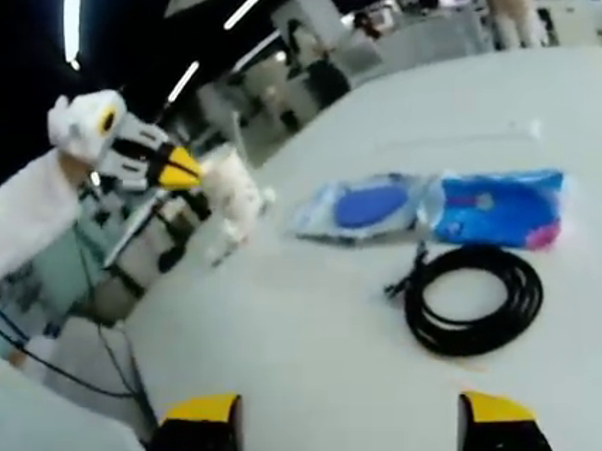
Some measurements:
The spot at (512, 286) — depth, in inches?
Approximately 7.1 inches
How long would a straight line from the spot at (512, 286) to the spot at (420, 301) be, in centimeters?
Approximately 7.5 centimeters
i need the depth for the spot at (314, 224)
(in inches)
Approximately 16.6 inches
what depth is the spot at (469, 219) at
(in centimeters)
Approximately 25.8 centimeters
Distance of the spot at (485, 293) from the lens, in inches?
Approximately 7.9 inches
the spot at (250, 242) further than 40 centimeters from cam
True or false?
True
